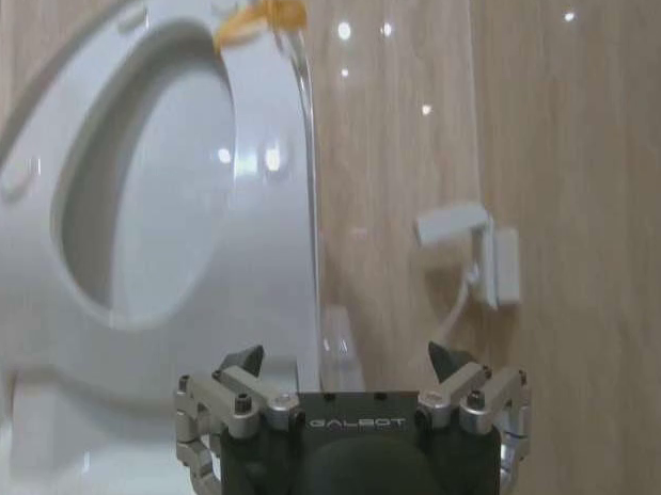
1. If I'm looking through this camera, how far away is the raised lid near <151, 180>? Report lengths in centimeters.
About 44.6 centimeters.
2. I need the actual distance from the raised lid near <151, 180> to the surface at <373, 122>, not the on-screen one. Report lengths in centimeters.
Around 41.5 centimeters, point to point.
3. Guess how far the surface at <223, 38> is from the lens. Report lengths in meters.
It's 0.432 meters away.
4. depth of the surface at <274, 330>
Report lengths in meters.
I'd say 0.340 meters.
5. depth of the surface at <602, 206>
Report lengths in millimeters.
Around 353 millimeters.
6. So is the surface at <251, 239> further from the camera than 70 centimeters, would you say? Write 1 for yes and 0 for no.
0
